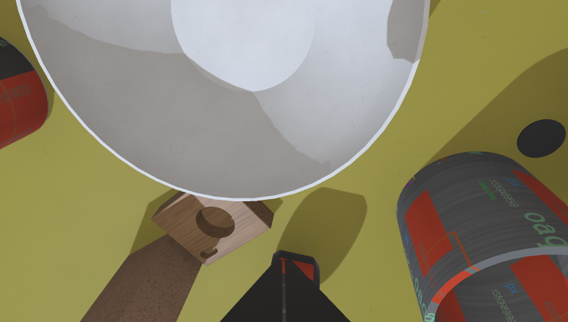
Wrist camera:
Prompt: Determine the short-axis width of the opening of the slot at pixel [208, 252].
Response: Roughly 0.3 inches.

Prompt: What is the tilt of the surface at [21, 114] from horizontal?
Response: Roughly 90°.

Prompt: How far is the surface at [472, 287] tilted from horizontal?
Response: Roughly 89°.

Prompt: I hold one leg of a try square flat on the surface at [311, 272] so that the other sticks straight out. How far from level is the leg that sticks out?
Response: Roughly 5°.

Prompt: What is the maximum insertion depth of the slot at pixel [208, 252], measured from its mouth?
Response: Roughly 0.2 inches.

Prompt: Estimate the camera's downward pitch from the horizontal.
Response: Roughly 60°.

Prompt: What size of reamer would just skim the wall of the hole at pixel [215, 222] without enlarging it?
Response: Roughly 1.2 inches.

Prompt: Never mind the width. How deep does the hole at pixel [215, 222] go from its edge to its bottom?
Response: Roughly 0.5 inches.

